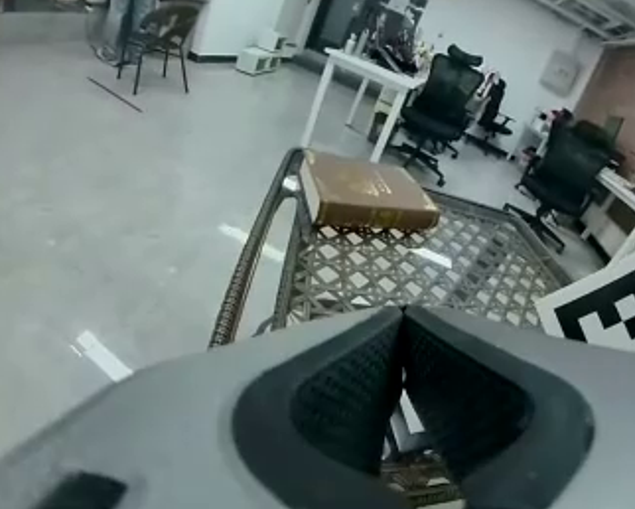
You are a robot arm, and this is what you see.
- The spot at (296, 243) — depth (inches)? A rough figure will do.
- about 16 in
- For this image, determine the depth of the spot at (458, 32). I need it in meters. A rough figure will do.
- about 3.21 m
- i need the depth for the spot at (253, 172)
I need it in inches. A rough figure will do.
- about 67 in
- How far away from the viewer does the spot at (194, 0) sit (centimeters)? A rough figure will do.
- about 236 cm
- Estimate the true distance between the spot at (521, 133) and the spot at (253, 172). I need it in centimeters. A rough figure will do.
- about 421 cm
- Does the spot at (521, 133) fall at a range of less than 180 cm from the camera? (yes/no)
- no
